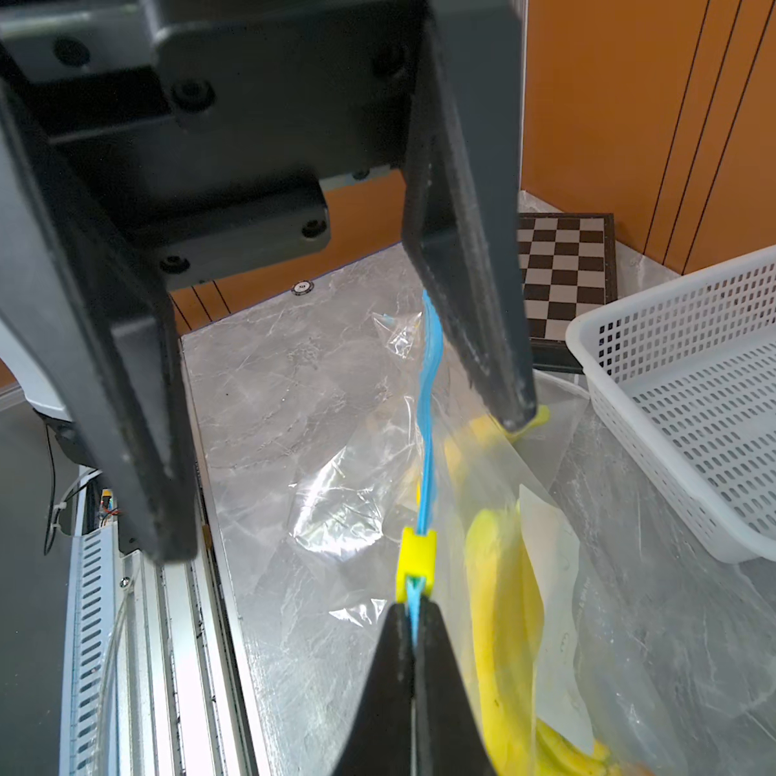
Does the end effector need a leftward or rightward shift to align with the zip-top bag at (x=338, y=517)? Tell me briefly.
I'd say left.
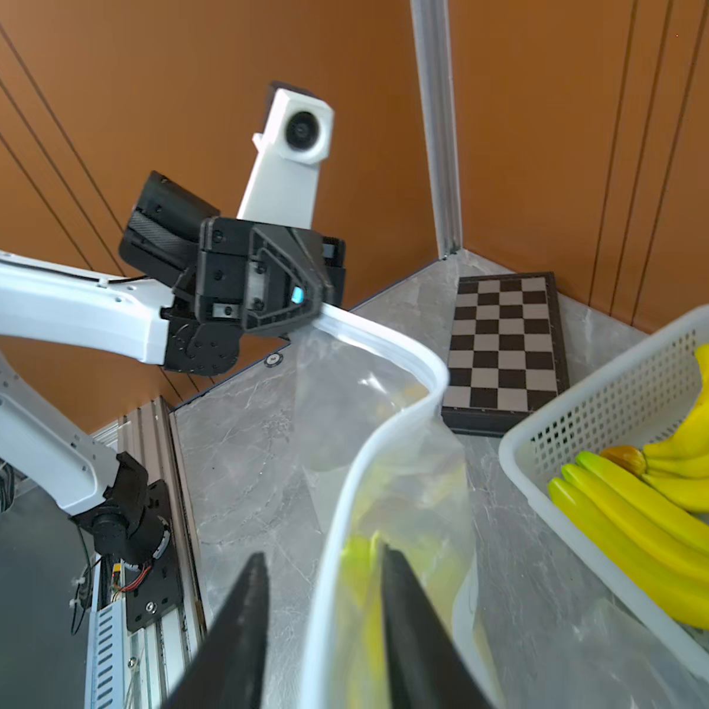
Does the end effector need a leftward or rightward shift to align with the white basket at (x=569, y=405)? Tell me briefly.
I'd say right.
